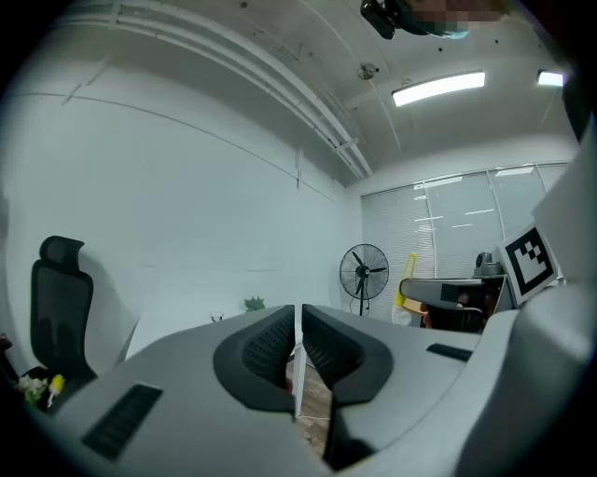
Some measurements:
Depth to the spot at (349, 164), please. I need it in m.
2.202
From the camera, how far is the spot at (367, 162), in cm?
255.9
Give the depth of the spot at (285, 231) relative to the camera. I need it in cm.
151.4
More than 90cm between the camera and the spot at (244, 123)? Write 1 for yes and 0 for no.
1
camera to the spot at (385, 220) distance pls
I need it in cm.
223.1
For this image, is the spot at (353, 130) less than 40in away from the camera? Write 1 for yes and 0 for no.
0
